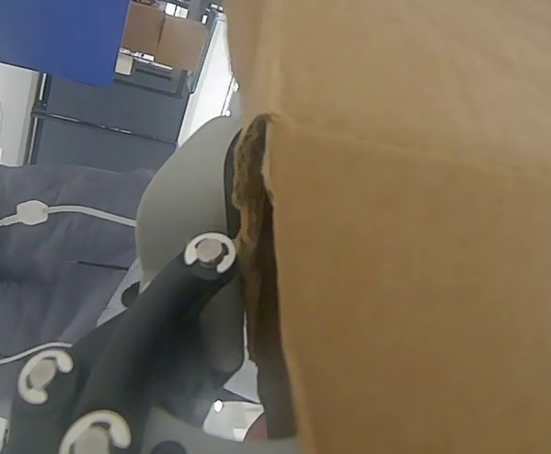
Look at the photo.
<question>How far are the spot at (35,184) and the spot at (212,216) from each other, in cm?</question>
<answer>81.9 cm.</answer>
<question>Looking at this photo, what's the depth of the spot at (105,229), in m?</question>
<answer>0.806 m.</answer>
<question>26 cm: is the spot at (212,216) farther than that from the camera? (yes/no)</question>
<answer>No.</answer>
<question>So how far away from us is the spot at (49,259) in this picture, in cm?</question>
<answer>77.5 cm.</answer>
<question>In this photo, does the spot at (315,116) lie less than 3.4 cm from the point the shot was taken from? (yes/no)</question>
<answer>No.</answer>
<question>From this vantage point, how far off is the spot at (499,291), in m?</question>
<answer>0.067 m.</answer>
